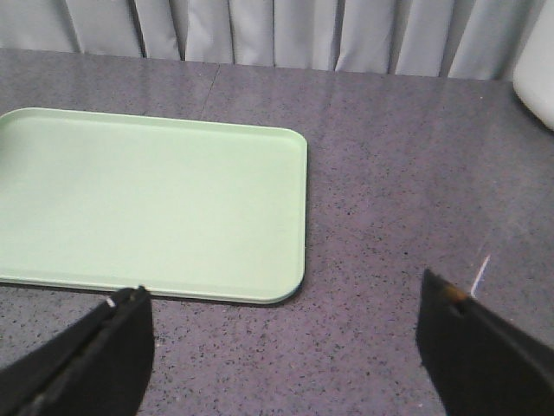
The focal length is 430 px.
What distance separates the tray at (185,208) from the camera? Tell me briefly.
I'd say 16.8 inches.

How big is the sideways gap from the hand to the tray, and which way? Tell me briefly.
Roughly 3.7 inches left.

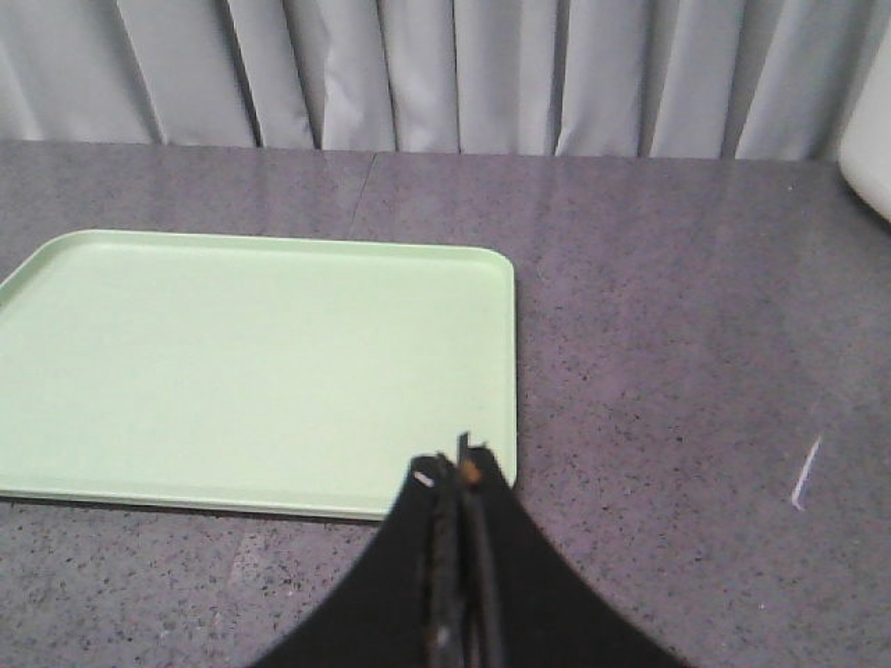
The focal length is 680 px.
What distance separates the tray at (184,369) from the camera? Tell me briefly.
I'd say 17.4 inches.

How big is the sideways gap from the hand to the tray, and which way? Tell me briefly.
Roughly 6.7 inches left.

